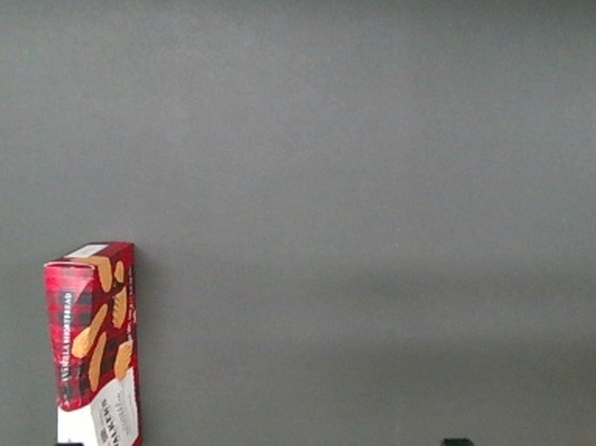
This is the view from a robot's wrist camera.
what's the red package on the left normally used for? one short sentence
it's used to hold shortbread cookies.
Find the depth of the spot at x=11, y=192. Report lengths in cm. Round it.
54 cm
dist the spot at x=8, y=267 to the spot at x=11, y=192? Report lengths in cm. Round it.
7 cm
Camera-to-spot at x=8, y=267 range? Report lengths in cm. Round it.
55 cm
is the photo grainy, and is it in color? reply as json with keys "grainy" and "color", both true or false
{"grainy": true, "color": true}
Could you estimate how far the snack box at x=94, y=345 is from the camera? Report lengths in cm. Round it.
47 cm
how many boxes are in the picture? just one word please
one
